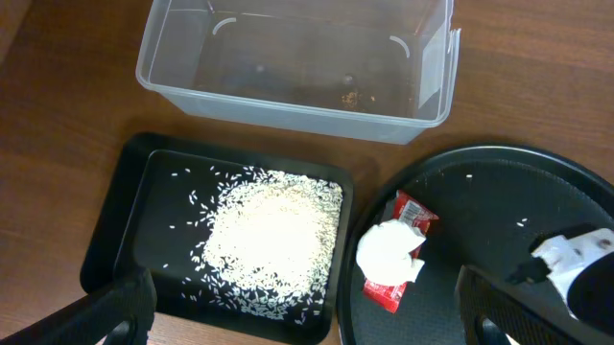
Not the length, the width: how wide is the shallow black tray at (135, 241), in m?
0.271
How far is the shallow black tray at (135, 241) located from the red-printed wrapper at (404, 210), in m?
0.319
